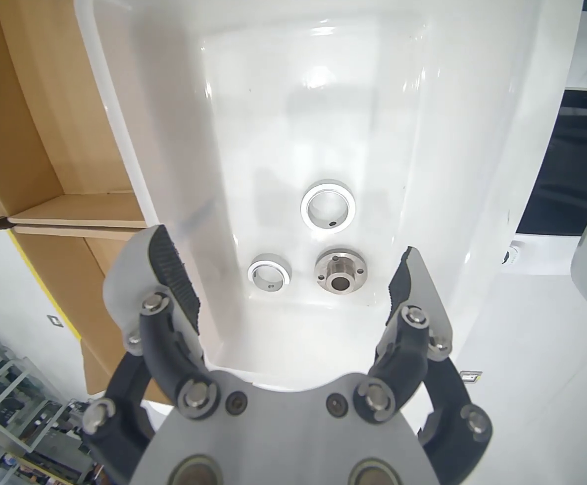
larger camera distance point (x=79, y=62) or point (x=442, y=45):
Point (x=79, y=62)
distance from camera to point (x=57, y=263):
277 millimetres
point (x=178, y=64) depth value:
158 millimetres
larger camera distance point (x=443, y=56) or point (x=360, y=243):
Point (x=360, y=243)
